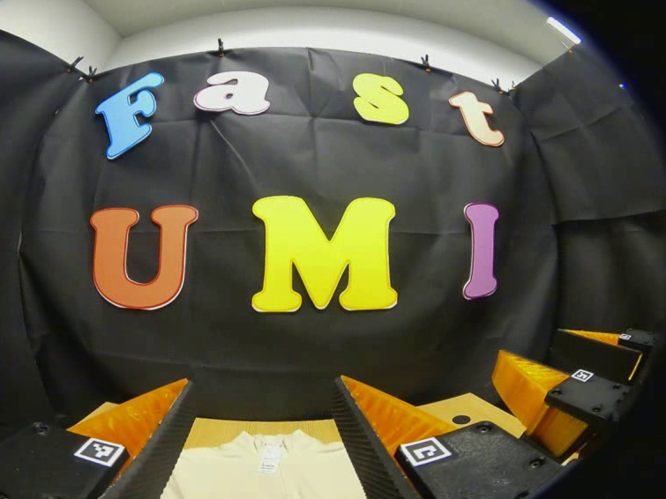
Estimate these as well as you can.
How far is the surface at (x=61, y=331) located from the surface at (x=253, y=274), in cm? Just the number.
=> 57.2
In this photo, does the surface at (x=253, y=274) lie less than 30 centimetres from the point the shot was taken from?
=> no
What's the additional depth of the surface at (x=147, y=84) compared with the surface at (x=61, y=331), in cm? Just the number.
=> 14.8
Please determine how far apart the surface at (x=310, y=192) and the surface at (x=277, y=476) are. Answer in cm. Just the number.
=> 66.6
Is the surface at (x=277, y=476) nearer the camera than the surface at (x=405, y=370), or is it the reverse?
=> surface at (x=277, y=476)
